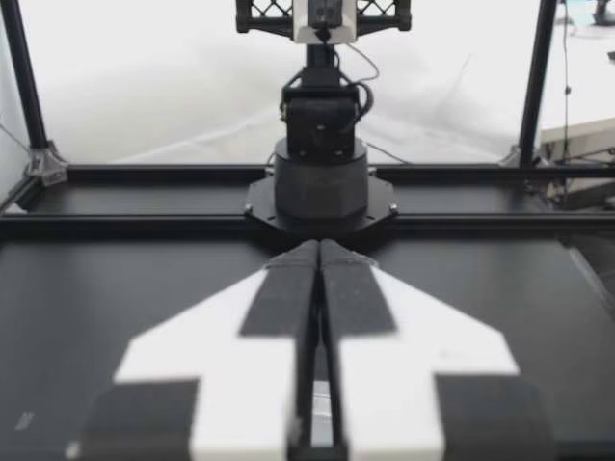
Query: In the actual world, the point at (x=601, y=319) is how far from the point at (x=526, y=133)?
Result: 16.9 in
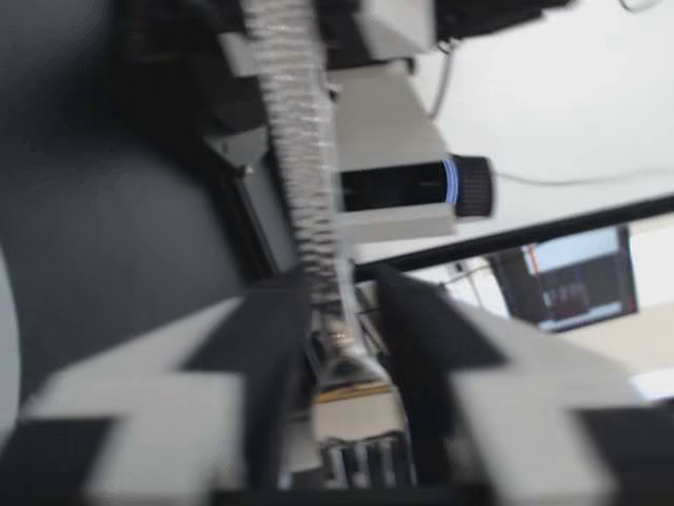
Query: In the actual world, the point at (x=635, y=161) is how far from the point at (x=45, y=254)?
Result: 29.8 in
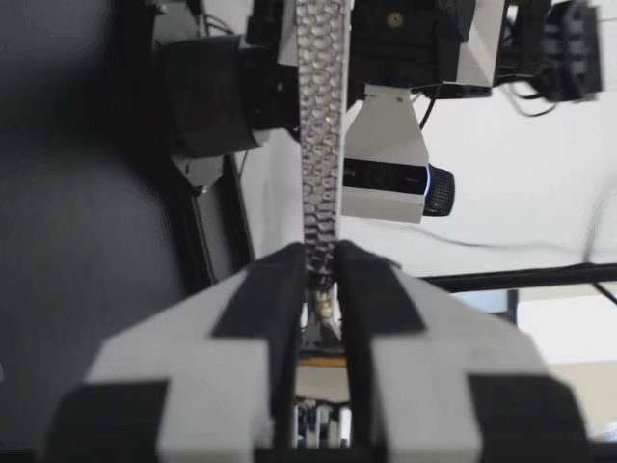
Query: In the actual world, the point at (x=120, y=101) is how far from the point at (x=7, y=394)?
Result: 11.1 in
